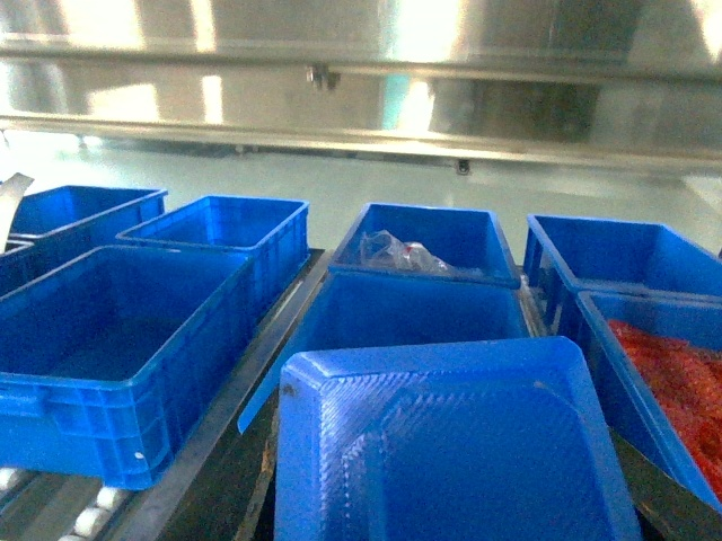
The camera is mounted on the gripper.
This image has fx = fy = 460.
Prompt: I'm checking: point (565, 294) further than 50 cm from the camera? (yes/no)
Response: yes

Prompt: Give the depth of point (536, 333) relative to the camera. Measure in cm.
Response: About 73.0 cm from the camera.

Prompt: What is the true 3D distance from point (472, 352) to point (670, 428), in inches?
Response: ~20.1 in

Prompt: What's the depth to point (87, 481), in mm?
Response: I'd say 571 mm.

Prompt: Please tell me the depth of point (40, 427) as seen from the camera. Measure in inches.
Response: Point (40, 427) sits about 20.4 in away.

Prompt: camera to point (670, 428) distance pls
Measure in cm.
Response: Point (670, 428) sits about 46.2 cm away.

